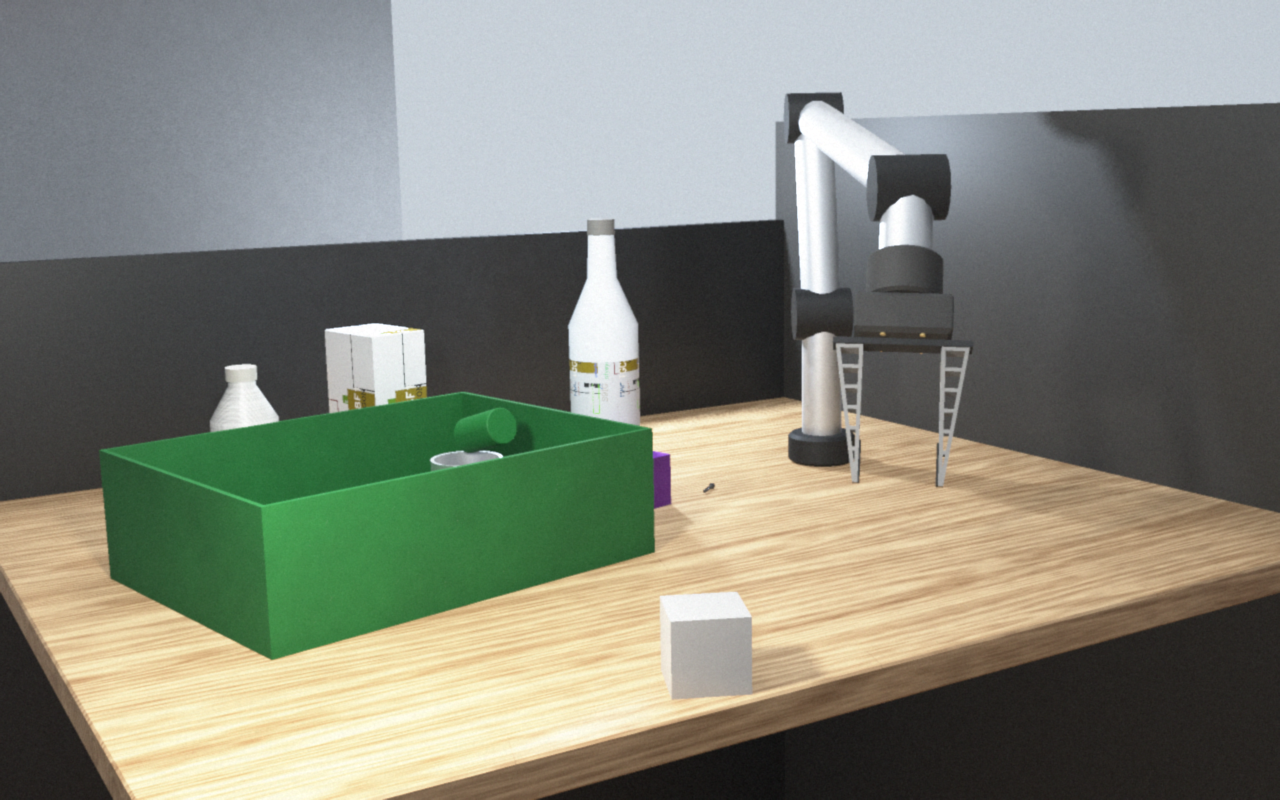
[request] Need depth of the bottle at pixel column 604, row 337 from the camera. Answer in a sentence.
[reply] The bottle at pixel column 604, row 337 appears at a camera distance of 1.54m.
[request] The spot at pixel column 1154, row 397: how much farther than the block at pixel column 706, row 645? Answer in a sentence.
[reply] Relative to the block at pixel column 706, row 645, the spot at pixel column 1154, row 397 is further back by 0.57m.
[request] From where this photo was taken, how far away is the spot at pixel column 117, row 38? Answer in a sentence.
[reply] From where the picture was taken, the spot at pixel column 117, row 38 is about 5.08m away.
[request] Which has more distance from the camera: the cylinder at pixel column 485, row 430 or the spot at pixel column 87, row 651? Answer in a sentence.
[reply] Ranking the spot at pixel column 87, row 651 and the cylinder at pixel column 485, row 430 by depth, the farther comes out as the cylinder at pixel column 485, row 430.
